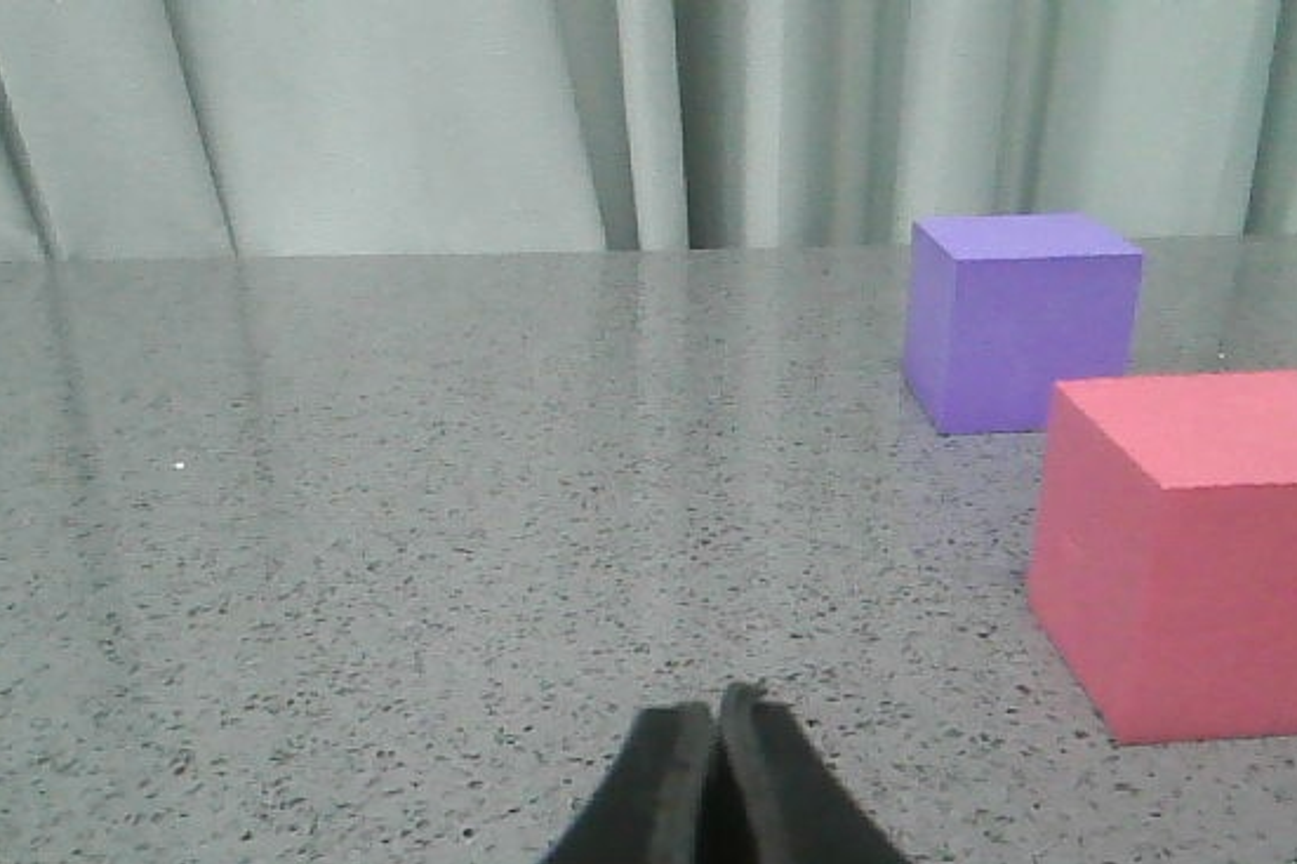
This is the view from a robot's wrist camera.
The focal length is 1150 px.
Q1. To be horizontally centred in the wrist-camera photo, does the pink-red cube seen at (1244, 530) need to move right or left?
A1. Left

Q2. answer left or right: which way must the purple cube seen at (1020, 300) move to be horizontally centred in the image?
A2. Left

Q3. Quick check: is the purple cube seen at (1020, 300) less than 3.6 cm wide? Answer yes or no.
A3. No

